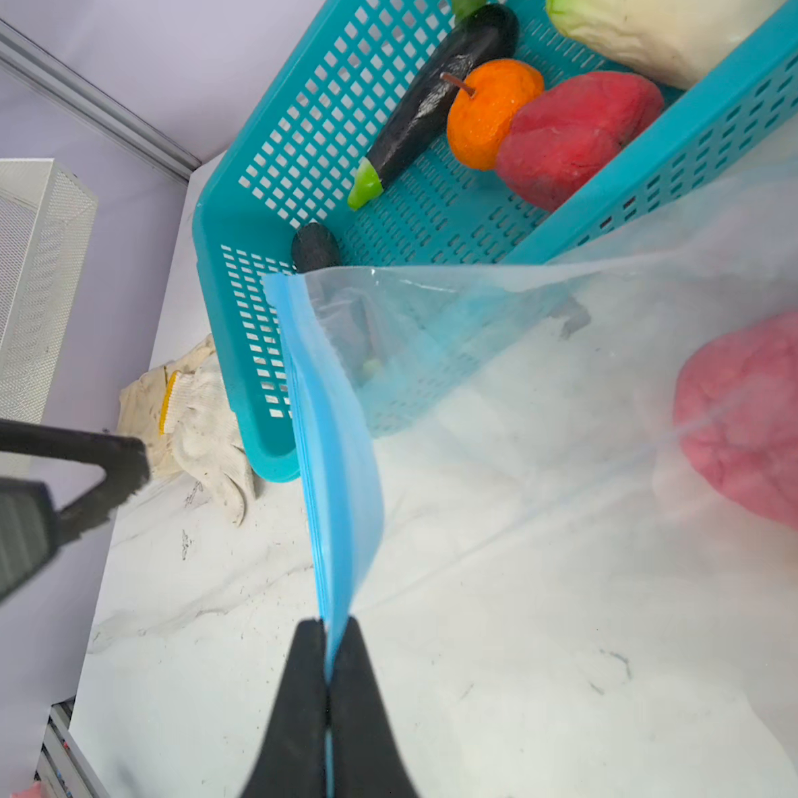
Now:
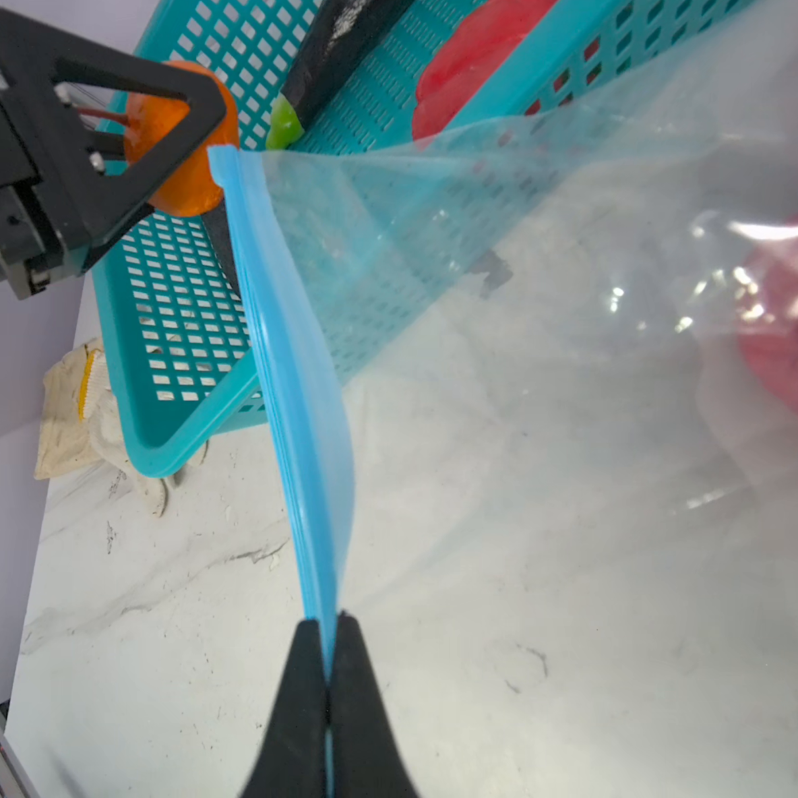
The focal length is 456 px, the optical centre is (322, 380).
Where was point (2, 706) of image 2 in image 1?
[66, 703]
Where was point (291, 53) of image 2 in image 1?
[381, 120]
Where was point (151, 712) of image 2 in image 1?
[227, 709]
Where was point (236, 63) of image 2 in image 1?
[334, 128]
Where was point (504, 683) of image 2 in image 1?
[588, 685]
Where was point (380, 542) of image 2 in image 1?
[463, 554]
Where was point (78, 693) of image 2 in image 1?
[149, 691]
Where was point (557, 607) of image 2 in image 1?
[639, 616]
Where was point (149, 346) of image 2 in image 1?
[259, 370]
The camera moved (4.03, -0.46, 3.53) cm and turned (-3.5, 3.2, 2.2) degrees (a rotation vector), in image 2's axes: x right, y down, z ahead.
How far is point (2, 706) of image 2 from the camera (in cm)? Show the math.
Match in image 1: (66, 703)
Lens distortion: small, but non-square pixels can throw off triangulation
Depth ~ 55.3 cm
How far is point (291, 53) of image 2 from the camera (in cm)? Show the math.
Match in image 1: (381, 120)
Lens distortion: small, but non-square pixels can throw off triangulation
Depth ~ 31.4 cm
